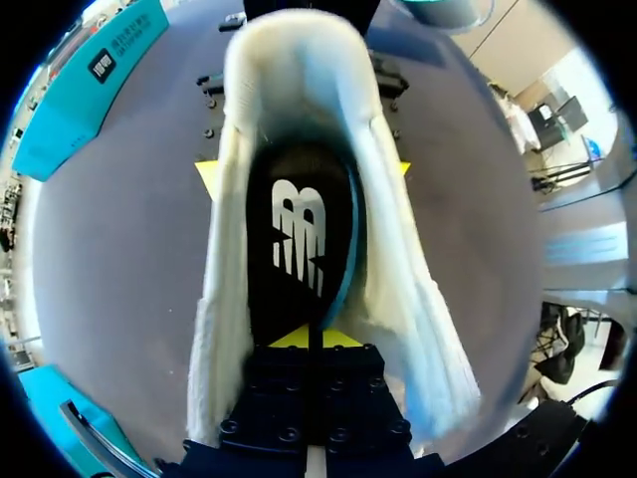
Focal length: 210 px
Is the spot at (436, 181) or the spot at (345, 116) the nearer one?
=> spot at (345, 116)
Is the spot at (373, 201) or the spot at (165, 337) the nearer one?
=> spot at (373, 201)
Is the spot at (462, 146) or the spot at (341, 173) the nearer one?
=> spot at (341, 173)
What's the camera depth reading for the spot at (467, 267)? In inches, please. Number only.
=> 6.2
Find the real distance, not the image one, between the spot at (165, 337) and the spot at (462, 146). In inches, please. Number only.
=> 13.5
